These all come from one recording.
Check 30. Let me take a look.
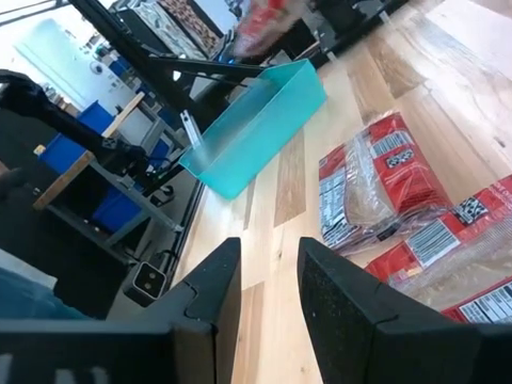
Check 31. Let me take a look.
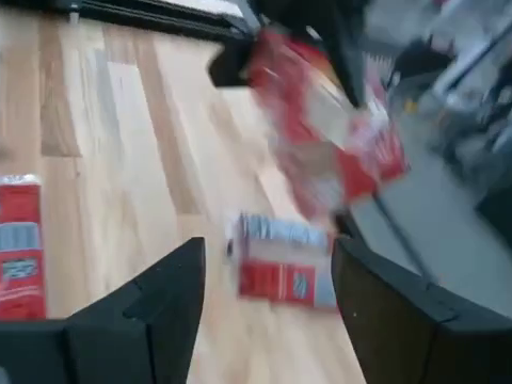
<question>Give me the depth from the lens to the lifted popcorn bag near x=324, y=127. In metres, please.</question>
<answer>0.25 m</answer>
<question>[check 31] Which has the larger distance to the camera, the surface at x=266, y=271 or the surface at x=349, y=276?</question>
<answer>the surface at x=266, y=271</answer>
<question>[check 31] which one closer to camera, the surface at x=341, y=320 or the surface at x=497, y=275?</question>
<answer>the surface at x=341, y=320</answer>
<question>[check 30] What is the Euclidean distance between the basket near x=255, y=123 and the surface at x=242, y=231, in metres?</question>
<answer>0.17 m</answer>
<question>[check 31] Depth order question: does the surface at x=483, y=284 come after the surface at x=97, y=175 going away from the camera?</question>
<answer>yep</answer>
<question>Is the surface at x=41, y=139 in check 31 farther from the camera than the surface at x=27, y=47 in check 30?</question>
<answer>nope</answer>
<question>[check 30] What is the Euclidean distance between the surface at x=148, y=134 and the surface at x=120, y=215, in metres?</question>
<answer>0.85 m</answer>
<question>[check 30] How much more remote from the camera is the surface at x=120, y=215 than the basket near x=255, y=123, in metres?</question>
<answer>2.35 m</answer>
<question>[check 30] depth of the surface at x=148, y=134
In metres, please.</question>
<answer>3.27 m</answer>
